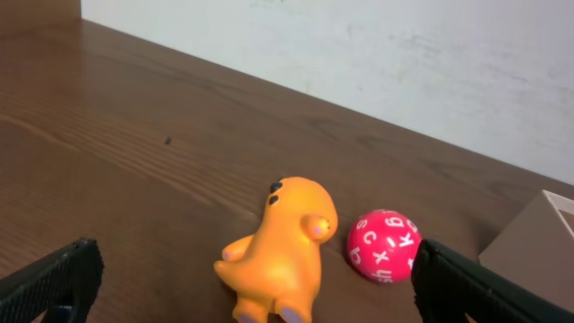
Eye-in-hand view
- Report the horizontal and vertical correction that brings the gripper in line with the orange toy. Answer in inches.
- 0.5 in right, 4.0 in down.
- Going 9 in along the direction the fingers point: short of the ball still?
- No.
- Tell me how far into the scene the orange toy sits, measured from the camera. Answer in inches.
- 8.7 in.
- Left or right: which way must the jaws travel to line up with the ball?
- Right.
